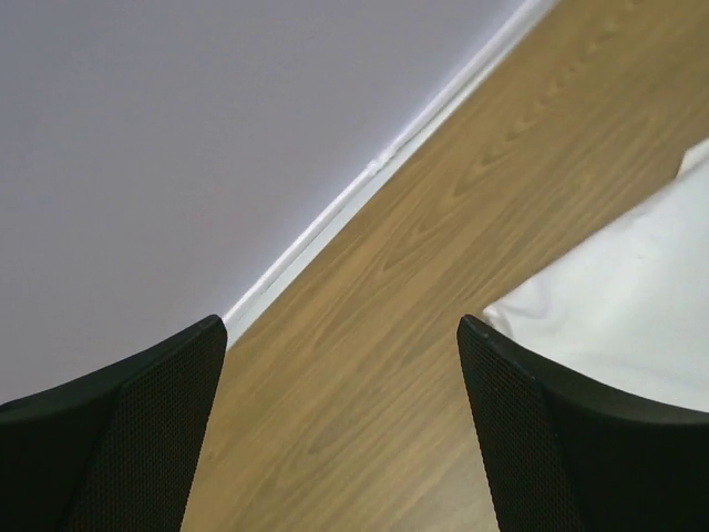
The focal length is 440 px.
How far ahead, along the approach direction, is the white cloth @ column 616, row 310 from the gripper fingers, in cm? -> 8.7
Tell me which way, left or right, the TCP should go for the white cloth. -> right
